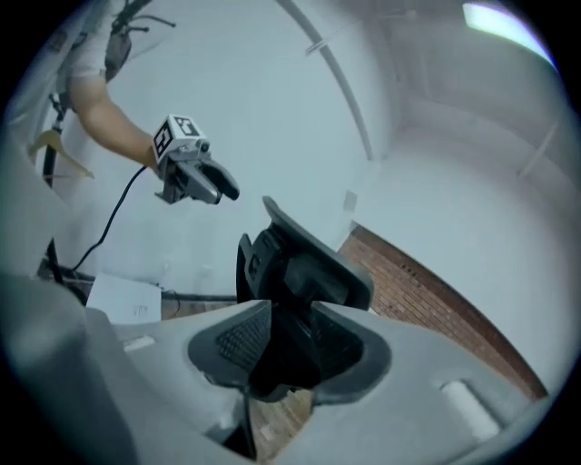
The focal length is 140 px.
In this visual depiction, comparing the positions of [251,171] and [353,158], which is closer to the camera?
[251,171]

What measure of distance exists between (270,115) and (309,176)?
56.4 centimetres

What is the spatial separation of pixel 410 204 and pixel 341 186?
830 millimetres

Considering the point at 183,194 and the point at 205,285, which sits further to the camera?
the point at 205,285

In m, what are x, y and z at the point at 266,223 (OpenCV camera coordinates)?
(-0.205, -0.063, 1.122)

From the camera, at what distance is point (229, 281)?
3.928 ft

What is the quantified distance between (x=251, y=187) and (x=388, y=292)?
1701 millimetres

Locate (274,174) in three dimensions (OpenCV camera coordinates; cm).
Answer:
(-11.9, -40.7, 94.0)

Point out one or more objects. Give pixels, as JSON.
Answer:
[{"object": "chair", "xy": [304, 264]}]

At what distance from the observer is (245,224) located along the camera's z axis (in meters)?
1.010

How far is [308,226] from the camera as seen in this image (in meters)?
1.459

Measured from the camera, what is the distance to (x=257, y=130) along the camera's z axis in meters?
0.711

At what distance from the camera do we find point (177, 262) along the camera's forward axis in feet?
2.642

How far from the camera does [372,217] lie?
149.7 centimetres

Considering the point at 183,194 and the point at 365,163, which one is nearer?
the point at 183,194

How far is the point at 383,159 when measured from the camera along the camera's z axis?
154.4cm

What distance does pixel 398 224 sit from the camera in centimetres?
129.0

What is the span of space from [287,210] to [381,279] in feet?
4.239
